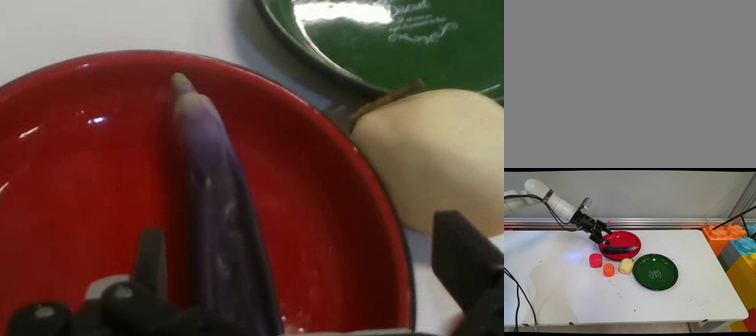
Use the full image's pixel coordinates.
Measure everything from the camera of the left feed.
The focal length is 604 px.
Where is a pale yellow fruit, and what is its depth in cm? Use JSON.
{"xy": [438, 158], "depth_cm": 29.0}
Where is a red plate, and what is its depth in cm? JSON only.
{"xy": [32, 194], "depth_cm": 32.6}
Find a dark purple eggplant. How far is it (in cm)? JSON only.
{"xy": [219, 215], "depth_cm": 28.9}
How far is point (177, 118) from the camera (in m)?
0.329
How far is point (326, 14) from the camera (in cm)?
42.6
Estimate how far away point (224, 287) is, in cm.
26.7
